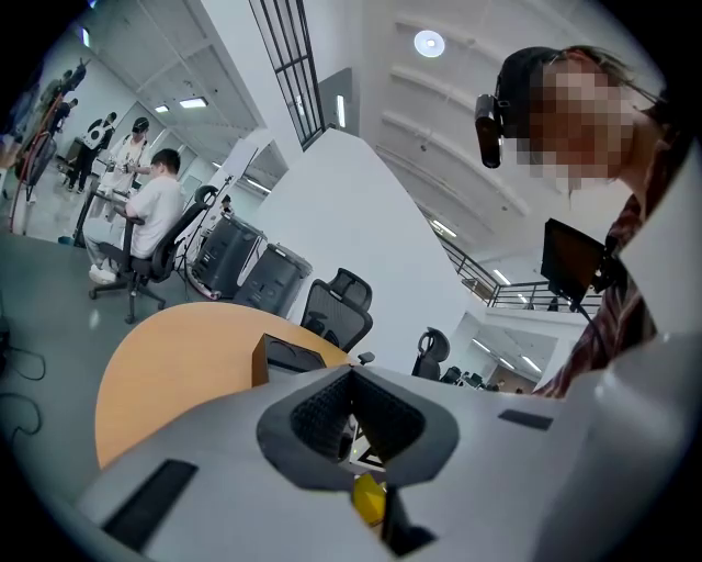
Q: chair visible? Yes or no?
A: Yes
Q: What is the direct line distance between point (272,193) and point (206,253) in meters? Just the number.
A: 1.62
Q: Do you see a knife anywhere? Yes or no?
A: No
